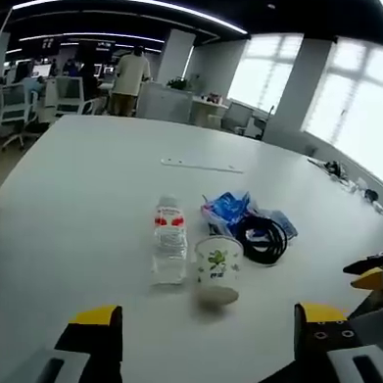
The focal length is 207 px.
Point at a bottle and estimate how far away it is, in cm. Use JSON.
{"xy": [169, 241], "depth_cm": 28.8}
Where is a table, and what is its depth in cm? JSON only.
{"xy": [65, 209], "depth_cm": 32.3}
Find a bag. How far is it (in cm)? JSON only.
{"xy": [231, 207], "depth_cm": 43.2}
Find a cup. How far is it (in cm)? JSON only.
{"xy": [218, 267], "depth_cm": 26.3}
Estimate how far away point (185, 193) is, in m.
0.495
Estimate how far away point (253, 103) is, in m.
3.516
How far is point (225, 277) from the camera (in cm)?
25.3
